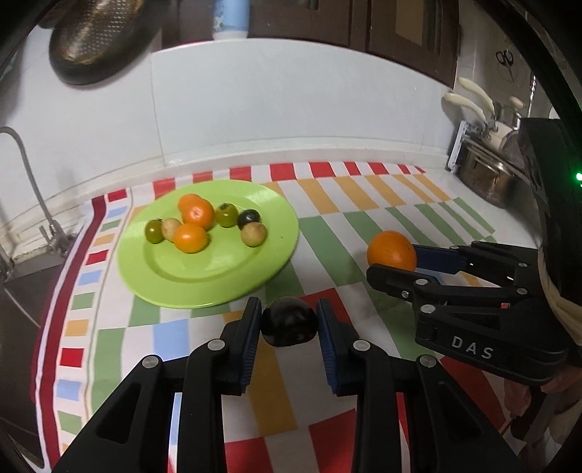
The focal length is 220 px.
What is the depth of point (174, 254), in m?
0.226
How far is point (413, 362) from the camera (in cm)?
6.8
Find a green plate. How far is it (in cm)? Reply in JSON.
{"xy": [166, 276], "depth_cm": 20.1}
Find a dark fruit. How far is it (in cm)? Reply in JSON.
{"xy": [287, 321], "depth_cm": 10.4}
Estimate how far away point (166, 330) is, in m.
0.166
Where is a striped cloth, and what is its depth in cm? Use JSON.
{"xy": [287, 424], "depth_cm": 12.0}
